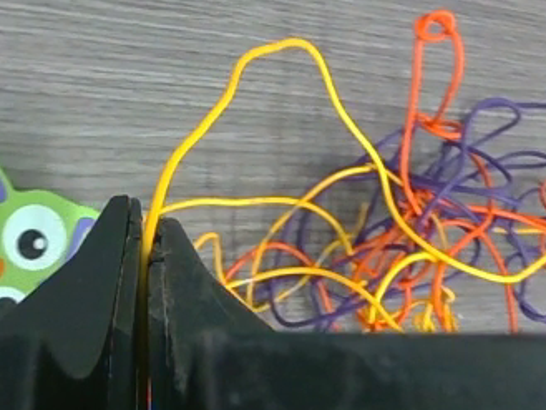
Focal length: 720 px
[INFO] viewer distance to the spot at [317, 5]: 259 millimetres.
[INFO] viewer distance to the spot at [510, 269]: 310 millimetres.
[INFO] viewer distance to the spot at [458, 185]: 286 millimetres.
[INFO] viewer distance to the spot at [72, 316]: 87 millimetres.
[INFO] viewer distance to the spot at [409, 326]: 279 millimetres.
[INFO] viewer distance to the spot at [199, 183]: 233 millimetres.
